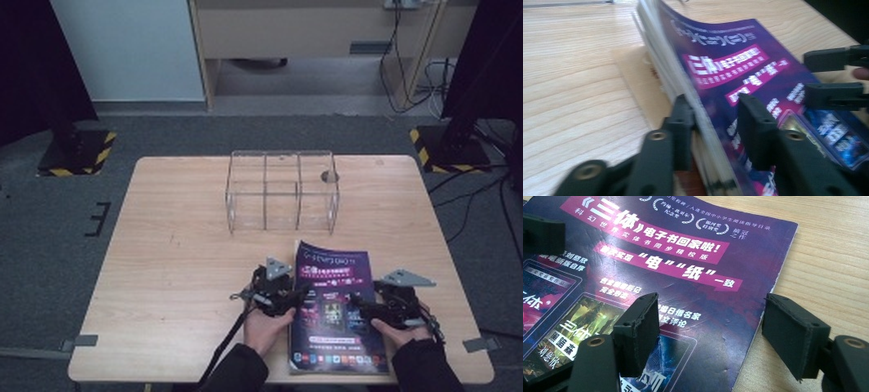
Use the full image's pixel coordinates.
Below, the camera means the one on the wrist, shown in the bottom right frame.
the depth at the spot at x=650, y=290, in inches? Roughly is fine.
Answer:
That's 5 inches.
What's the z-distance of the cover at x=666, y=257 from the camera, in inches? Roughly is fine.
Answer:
The camera is 5 inches from the cover at x=666, y=257.
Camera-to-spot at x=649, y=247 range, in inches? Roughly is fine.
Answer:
Somewhere near 6 inches.
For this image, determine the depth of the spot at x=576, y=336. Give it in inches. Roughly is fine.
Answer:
Somewhere near 4 inches.
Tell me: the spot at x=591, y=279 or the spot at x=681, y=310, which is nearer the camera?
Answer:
The spot at x=681, y=310 is the nearer one.
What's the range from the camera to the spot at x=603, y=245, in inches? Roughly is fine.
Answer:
Roughly 6 inches from the viewpoint.
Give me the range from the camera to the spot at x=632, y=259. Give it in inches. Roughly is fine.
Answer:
Its depth is about 5 inches.
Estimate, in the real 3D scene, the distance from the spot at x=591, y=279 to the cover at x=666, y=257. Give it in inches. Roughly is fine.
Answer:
roughly 2 inches
